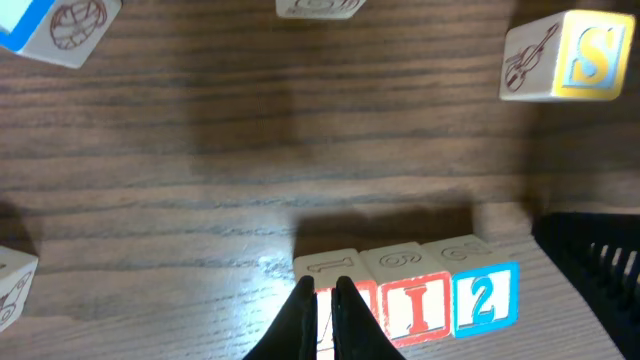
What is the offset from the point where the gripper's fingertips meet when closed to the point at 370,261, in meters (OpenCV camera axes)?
(0.022, 0.001, 0.045)

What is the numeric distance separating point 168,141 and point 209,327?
84 millimetres

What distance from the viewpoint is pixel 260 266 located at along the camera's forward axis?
5.68 inches

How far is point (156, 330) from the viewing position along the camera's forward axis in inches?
5.59

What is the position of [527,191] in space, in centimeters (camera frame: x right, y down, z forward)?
(10.2, 0.6, 16.0)

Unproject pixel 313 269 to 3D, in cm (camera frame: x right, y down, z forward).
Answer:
(-0.4, 3.7, 13.5)

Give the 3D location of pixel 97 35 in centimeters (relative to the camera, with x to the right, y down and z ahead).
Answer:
(-7.9, -5.1, 11.3)

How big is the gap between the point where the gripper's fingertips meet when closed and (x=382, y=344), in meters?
0.036

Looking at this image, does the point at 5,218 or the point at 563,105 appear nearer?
the point at 5,218

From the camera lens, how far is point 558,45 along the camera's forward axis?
0.380 feet

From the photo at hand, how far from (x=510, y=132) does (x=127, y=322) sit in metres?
0.193

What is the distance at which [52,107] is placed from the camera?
118 mm

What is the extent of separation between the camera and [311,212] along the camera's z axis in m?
0.143

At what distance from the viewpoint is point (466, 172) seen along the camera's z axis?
0.152 meters

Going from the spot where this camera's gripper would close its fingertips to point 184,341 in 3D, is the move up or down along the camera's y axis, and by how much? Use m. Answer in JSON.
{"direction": "down", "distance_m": 0.039}

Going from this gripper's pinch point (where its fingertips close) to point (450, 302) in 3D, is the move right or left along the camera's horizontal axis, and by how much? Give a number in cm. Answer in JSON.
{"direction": "right", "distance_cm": 5.2}

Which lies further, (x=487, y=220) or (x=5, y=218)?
(x=487, y=220)

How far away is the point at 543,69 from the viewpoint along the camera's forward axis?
12.2cm

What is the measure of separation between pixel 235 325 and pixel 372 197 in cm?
8.6

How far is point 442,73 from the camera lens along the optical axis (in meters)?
0.141

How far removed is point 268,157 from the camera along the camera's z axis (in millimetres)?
135

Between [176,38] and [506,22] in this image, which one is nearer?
[176,38]

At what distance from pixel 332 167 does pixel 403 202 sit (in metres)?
0.038

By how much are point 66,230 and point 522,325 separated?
22.5 cm
